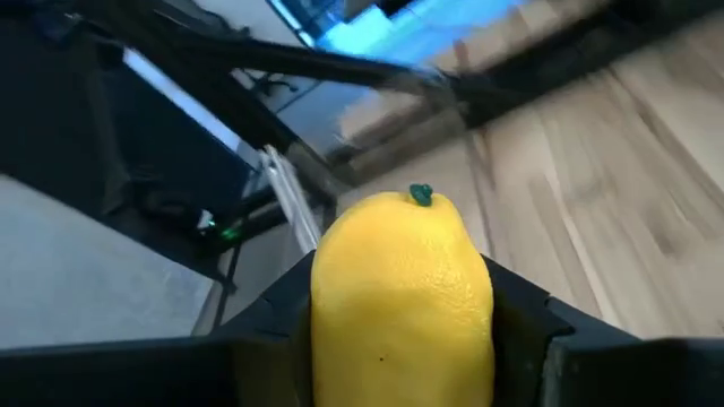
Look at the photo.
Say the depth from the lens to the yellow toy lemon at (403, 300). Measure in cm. about 7.2 cm
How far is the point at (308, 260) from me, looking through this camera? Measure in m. about 0.096 m
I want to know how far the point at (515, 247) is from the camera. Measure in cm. about 28.6 cm
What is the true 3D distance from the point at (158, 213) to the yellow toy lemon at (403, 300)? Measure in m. about 0.522 m
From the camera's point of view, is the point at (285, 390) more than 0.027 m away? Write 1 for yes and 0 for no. 1
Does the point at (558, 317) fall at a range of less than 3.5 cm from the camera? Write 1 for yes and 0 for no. 0
